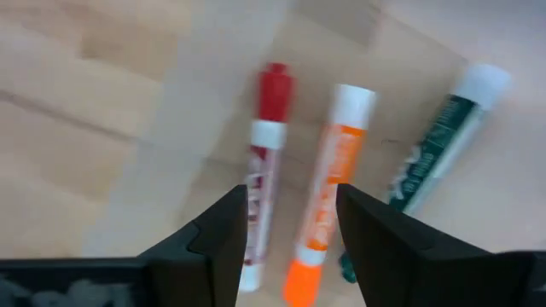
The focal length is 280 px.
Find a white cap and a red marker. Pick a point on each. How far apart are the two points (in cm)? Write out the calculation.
White cap: at (482, 84), depth ≈ 12.4 cm
Red marker: at (268, 137), depth ≈ 14.3 cm
Gap across the image ≈ 9.9 cm
Depth gap = 14.3 - 12.4 = 1.9 cm
Total distance = √(gap across the image² + depth gap²) = √(9.9² + 1.9²) = 10.1 cm
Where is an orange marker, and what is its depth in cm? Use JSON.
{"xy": [344, 136], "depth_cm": 13.7}
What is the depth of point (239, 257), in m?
0.087
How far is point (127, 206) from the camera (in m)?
0.181
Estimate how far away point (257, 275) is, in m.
0.159
